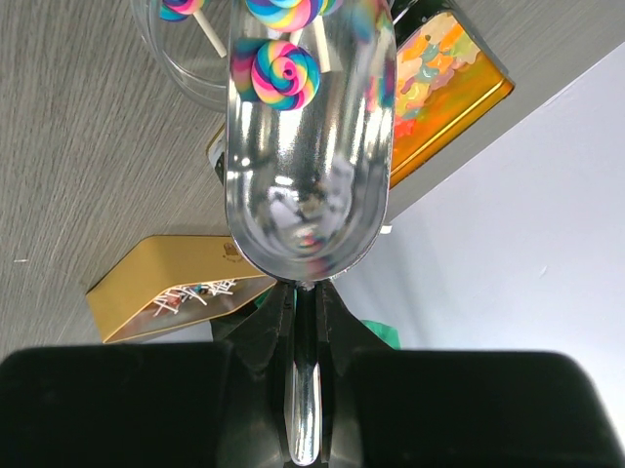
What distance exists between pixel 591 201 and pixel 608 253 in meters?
0.079

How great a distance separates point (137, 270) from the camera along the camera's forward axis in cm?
32.7

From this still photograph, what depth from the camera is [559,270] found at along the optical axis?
0.580m

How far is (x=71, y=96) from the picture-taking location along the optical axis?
0.571ft

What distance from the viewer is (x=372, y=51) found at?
12.9cm

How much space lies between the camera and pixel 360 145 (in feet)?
0.434

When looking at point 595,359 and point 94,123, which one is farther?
point 595,359

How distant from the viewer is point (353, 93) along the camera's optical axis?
0.428 feet

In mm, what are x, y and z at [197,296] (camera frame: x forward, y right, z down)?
(459, -140, 76)

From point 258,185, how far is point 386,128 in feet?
0.160

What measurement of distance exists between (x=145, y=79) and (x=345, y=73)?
4.39 inches

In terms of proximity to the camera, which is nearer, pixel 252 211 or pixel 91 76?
pixel 252 211

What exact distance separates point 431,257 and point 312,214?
2.028 ft

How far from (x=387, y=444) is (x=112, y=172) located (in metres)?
0.246

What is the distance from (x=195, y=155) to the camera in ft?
0.853

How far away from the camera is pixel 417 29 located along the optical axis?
0.549 ft

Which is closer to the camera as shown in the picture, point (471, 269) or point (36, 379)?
point (36, 379)

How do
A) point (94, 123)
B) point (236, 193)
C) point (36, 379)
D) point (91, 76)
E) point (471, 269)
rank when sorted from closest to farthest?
point (36, 379)
point (236, 193)
point (91, 76)
point (94, 123)
point (471, 269)

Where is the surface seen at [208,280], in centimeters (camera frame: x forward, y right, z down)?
(34.7, -9.6, 4.2)

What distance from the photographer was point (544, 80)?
1.555 ft

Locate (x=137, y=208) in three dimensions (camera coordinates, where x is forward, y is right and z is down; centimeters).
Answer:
(28.1, -13.1, -1.9)

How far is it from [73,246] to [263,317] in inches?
9.90

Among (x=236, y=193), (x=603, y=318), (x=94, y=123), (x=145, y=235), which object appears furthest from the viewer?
(x=603, y=318)
